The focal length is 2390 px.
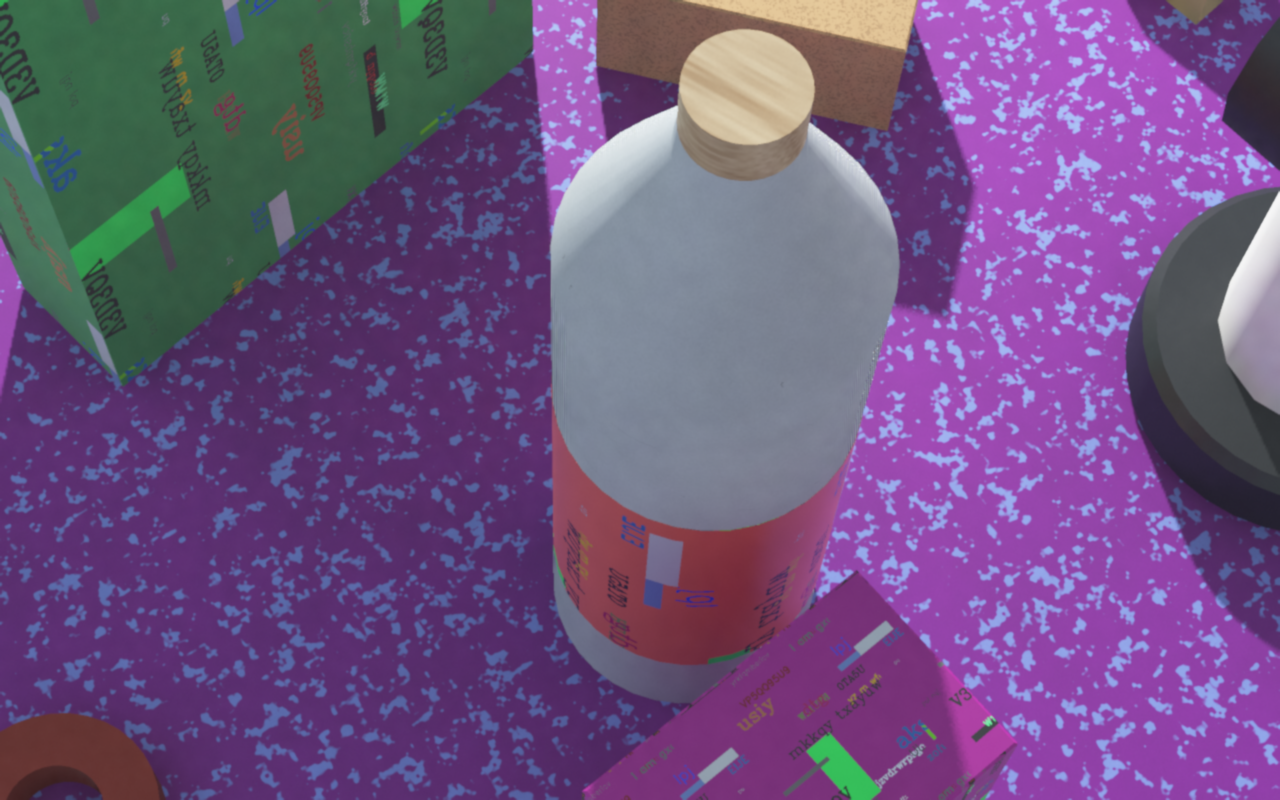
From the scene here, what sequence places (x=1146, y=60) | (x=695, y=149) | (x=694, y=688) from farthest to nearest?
(x=1146, y=60) > (x=694, y=688) > (x=695, y=149)

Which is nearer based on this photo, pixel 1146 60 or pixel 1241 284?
pixel 1241 284

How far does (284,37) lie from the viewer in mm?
754

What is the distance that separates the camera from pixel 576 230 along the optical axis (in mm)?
589

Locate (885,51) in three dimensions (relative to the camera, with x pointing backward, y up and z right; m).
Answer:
(-0.843, 0.123, 0.087)

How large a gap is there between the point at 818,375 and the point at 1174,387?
26.4 centimetres

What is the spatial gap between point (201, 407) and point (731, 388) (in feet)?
1.02

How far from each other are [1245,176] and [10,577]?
1.530ft

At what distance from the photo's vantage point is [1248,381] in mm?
806

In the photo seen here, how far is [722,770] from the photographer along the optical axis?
61.4 cm

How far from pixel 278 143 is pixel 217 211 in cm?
3.1

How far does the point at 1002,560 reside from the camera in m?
0.82

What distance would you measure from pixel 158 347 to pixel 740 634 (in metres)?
0.24

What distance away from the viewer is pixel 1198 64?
90.6cm

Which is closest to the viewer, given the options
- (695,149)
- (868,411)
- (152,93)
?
(695,149)

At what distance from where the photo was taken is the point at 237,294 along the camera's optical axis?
853 millimetres

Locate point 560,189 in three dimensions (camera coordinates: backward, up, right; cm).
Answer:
(-87.5, 7.7, -2.9)

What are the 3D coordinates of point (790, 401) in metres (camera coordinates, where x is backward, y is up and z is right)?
(-0.584, 0.000, 0.037)

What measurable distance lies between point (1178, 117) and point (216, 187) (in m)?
0.36

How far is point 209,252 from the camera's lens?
815 millimetres

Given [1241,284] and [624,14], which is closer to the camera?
[1241,284]

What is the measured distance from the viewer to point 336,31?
30.54 inches

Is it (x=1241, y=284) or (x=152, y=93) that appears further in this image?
(x=1241, y=284)
